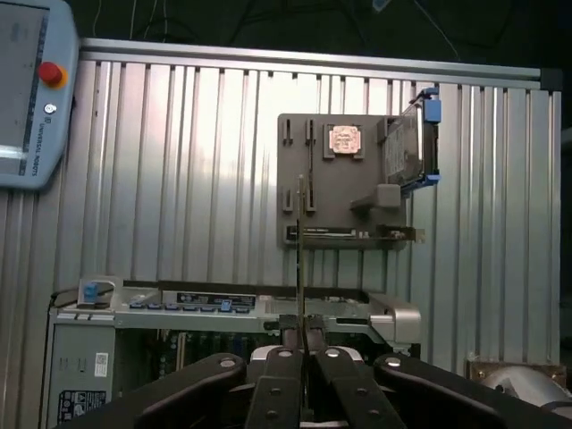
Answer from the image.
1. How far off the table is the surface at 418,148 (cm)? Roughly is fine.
Approximately 15 cm.
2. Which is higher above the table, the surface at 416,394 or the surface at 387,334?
The surface at 416,394.
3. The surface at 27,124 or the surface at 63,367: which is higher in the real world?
The surface at 63,367.
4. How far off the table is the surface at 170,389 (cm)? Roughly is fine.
Approximately 47 cm.
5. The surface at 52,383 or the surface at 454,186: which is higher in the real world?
The surface at 52,383.
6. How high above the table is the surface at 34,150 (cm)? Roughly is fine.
Approximately 3 cm.
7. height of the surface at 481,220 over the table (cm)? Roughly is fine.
Approximately 0 cm.
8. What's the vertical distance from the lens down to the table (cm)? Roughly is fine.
Approximately 56 cm.
